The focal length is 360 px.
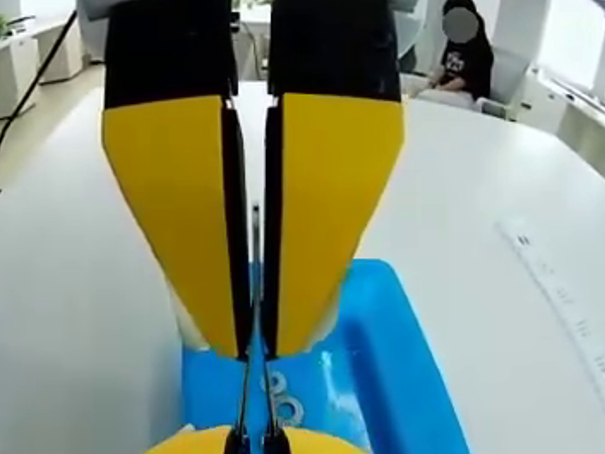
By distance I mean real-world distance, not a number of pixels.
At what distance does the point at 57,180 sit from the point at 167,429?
31.5 centimetres

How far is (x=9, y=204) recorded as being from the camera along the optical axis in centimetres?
29.4

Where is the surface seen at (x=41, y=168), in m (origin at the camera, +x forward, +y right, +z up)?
(0.356, -0.313, 0.081)

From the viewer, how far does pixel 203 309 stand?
0.194 ft

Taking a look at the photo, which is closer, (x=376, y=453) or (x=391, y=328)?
(x=376, y=453)

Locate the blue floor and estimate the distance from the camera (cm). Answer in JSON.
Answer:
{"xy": [412, 413], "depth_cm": 16.5}

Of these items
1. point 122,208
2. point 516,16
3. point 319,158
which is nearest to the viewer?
point 319,158

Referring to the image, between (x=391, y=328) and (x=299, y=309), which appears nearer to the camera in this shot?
(x=299, y=309)

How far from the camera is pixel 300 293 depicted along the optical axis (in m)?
0.06

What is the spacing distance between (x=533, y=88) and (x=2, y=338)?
355.1 centimetres

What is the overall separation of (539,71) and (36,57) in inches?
187.76

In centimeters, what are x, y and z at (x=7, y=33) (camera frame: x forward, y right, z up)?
(235.2, -284.8, 211.0)

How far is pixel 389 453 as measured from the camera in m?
0.17

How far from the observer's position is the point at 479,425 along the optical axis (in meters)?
0.19

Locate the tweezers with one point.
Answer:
[259, 393]

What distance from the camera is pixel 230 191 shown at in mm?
58

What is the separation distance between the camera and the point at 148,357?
0.20 metres

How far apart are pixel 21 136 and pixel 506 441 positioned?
9.948 feet

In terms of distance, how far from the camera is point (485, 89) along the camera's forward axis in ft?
6.21
